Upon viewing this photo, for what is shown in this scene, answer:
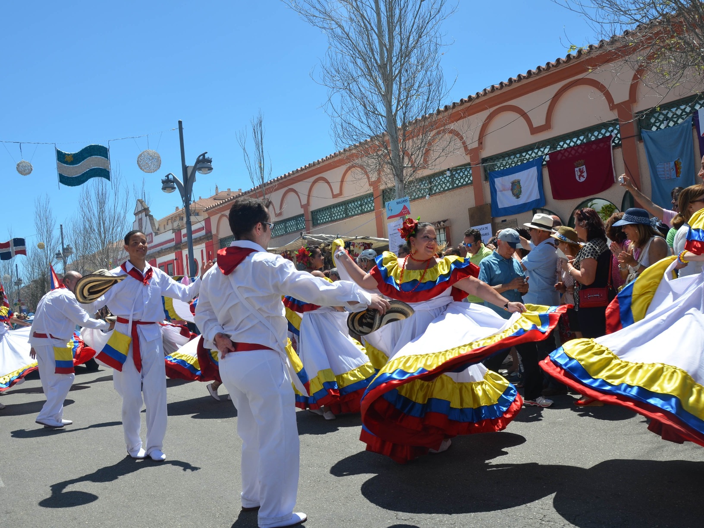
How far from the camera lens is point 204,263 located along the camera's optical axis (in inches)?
294

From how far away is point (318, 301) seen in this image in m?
3.67

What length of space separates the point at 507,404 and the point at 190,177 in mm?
12573

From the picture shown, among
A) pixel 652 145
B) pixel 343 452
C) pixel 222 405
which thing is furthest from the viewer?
pixel 652 145

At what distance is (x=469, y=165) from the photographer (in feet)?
52.5

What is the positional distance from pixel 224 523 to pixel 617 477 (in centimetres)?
245

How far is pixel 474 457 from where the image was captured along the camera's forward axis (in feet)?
15.2

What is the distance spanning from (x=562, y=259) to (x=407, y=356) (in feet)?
11.3

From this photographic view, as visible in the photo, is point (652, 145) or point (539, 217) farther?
point (652, 145)

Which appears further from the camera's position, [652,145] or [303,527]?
[652,145]

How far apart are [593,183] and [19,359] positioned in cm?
1141

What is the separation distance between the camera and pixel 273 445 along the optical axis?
11.7 feet

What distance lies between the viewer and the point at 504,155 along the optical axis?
1512 centimetres

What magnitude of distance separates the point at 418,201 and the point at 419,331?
13295mm

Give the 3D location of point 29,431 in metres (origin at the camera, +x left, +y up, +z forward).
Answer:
(3.88, -2.02, 7.34)

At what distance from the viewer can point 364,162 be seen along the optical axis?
17890 mm

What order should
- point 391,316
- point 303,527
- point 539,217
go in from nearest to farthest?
point 303,527 < point 391,316 < point 539,217

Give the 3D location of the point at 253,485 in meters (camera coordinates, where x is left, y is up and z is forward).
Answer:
(0.63, -1.41, 3.91)

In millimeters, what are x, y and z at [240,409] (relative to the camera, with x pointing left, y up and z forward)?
(697, -907, 3837)

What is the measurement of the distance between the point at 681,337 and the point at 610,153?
10.2 metres

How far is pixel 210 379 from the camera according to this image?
644cm

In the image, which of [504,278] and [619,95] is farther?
[619,95]

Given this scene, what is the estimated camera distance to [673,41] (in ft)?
29.0
